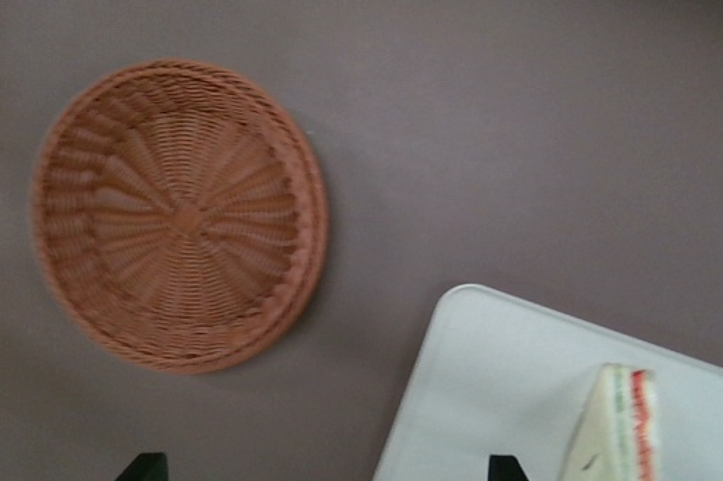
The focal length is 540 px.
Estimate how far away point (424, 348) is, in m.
0.55
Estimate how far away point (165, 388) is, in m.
0.59
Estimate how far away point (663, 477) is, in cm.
54.7
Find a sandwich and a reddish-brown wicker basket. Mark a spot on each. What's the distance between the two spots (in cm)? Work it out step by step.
Sandwich: at (617, 439), depth ≈ 51.7 cm
Reddish-brown wicker basket: at (181, 211), depth ≈ 54.9 cm
Gap across the image ≈ 48.3 cm
Depth gap = 54.9 - 51.7 = 3.2 cm
Total distance = sqrt(gap across the image^2 + depth gap^2) = sqrt(48.3^2 + 3.2^2) = 48.4 cm
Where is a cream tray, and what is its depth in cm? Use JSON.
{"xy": [495, 392], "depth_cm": 55.2}
